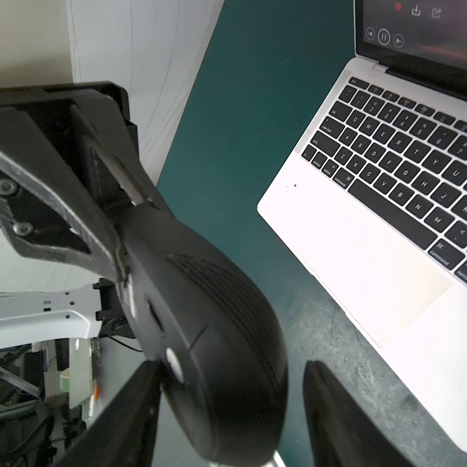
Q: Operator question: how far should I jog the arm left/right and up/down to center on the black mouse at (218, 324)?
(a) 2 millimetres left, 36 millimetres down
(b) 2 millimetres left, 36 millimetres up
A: b
